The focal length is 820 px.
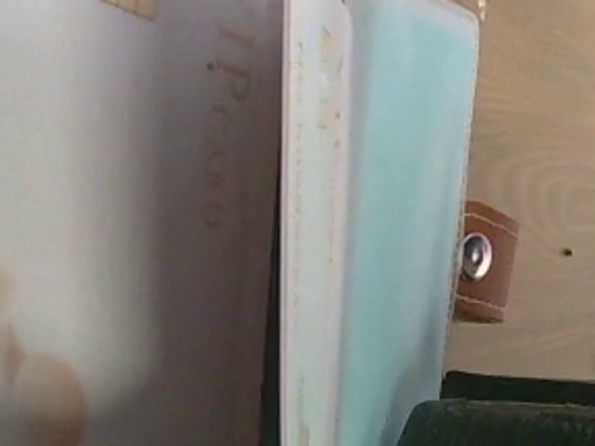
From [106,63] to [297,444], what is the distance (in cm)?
5.8

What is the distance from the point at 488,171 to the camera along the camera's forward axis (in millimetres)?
207

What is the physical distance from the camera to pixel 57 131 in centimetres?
8.1

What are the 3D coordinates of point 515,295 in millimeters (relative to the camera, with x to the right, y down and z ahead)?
(62, 21, 231)

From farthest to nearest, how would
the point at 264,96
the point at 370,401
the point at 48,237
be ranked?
the point at 370,401 → the point at 264,96 → the point at 48,237

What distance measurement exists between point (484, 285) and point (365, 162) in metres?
0.058

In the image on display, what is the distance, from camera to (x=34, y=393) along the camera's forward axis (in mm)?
78

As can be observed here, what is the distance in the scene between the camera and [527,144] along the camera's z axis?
9.20 inches

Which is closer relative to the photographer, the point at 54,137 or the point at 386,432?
the point at 54,137

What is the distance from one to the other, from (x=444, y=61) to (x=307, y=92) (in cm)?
4.8

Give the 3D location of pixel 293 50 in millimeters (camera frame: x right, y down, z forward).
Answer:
(-1, -22, 110)

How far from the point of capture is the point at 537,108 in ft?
0.785

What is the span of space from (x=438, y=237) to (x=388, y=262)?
0.018 m

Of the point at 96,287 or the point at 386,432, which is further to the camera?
the point at 386,432

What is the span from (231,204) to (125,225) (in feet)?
0.067

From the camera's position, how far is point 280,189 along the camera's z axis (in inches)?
4.62

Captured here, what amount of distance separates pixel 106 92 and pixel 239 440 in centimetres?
5.1

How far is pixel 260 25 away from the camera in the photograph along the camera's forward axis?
0.113 metres

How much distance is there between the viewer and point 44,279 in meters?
0.080

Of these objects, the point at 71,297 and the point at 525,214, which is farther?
the point at 525,214

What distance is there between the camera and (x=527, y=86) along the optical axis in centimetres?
23.1

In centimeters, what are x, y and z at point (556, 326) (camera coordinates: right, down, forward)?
(8.7, 3.5, 27.2)

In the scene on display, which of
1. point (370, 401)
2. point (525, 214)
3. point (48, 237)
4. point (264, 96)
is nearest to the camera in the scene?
point (48, 237)
